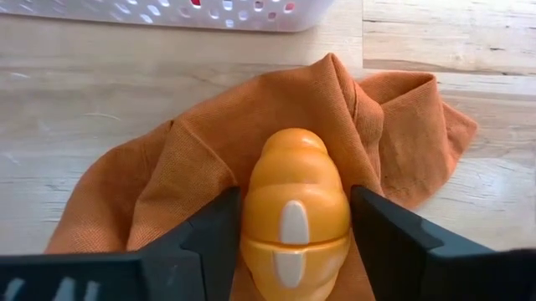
Is the orange cloth at (395, 135) found on the right side of the jaws from the camera's view?
A. Yes
B. No
Answer: A
By how much should the gripper move forward to bring its tips level with the orange cloth at (395, 135), in cm?
Answer: 2.1 cm
Q: lateral offset of the orange toy at (295, 239) from the end effector's fingertips. (in cm)
Answer: Left 0.4 cm
